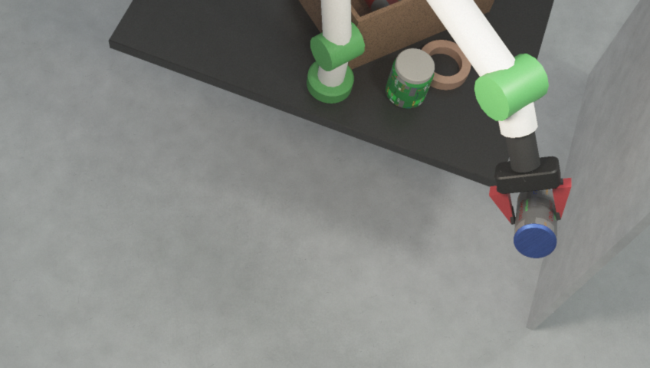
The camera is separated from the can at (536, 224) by 1.31 m.
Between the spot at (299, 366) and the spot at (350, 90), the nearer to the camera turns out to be the spot at (350, 90).
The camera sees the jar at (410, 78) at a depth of 1.69 m.
